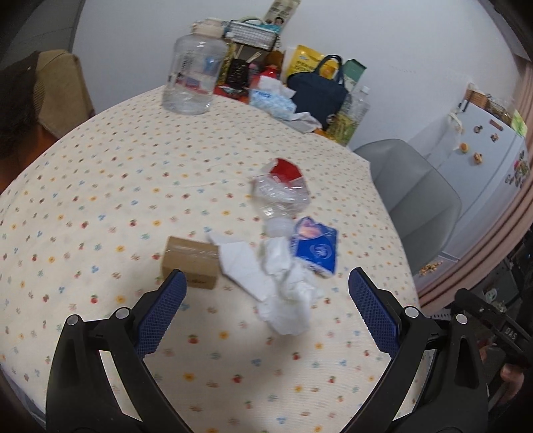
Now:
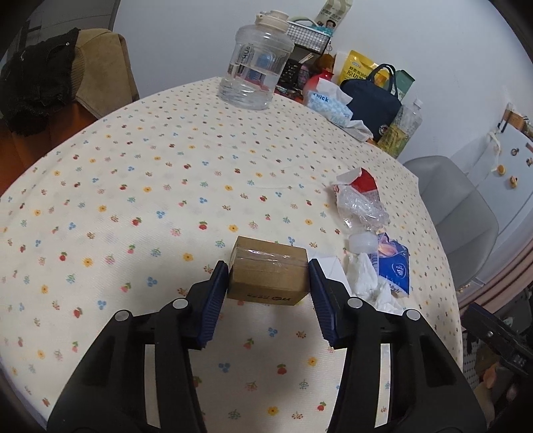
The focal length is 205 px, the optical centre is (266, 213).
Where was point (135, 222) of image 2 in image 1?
[84, 225]
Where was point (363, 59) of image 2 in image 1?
[311, 52]
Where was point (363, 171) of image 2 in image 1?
[281, 161]
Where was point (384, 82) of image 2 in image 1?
[333, 73]
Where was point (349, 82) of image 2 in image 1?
[294, 76]
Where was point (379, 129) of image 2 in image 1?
[326, 118]
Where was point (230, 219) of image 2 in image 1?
[154, 216]
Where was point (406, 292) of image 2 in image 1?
[332, 272]
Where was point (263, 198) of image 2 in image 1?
[186, 196]
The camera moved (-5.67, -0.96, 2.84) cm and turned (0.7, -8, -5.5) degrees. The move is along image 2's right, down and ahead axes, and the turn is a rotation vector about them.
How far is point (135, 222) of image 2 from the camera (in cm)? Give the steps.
In image 1: (84, 225)
Lens distortion: too large to triangulate
Estimated depth ≈ 14.0 cm
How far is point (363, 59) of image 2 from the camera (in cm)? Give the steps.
In image 1: (311, 52)
Lens distortion: too large to triangulate
Estimated depth ≈ 57.4 cm
